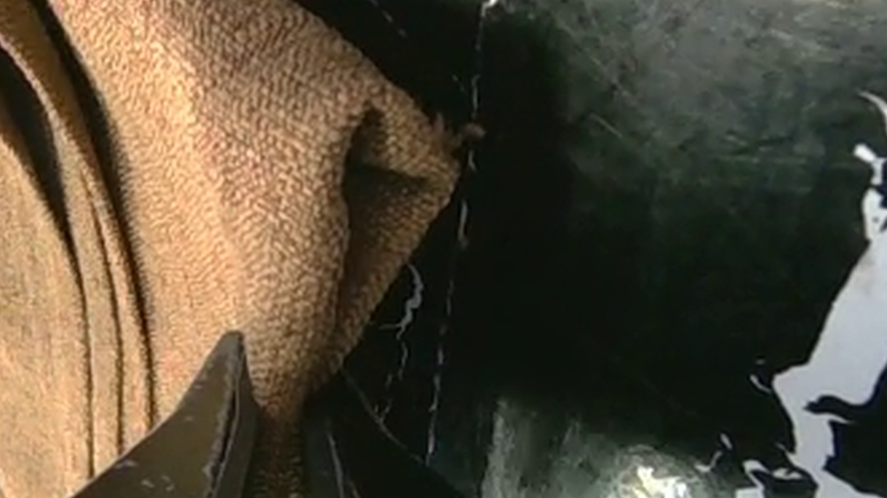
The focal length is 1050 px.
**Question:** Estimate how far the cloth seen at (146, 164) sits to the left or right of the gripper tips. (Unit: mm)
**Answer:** left by 18 mm

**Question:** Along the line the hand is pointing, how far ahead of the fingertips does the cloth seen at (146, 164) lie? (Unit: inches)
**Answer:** 0.8 in

